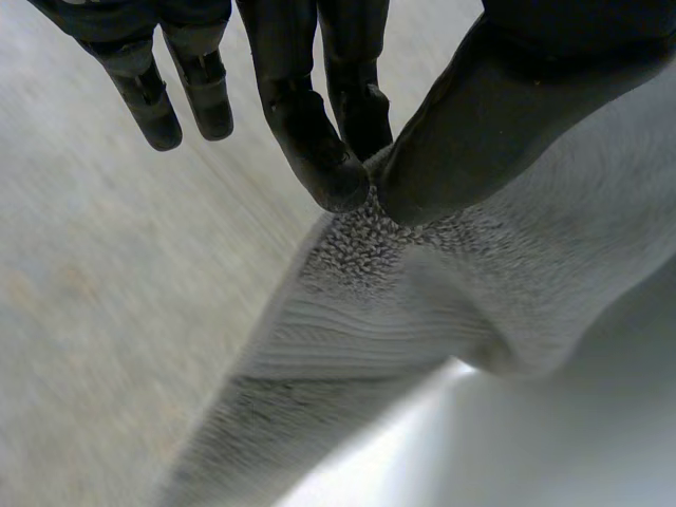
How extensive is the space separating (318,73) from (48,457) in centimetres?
68.7

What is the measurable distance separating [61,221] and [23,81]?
0.669 feet

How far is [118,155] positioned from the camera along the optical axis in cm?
58.8

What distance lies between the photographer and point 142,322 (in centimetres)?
55.7

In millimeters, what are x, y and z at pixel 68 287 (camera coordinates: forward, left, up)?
(534, 352, -40)

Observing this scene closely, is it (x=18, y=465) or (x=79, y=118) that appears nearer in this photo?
(x=18, y=465)

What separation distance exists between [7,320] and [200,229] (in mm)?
257

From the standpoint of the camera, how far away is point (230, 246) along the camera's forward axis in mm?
620

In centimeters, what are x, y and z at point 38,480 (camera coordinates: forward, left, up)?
(48.6, 35.5, -26.4)

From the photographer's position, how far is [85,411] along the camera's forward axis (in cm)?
51.5

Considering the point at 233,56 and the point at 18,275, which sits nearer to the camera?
the point at 18,275

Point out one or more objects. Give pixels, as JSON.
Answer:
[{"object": "towel", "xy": [423, 317]}]

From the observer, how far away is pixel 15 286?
0.514 m

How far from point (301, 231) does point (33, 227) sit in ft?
1.188

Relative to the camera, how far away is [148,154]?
1.978ft

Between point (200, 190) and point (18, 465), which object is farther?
point (200, 190)

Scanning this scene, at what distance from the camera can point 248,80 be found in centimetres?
68.3

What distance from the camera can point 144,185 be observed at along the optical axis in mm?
593
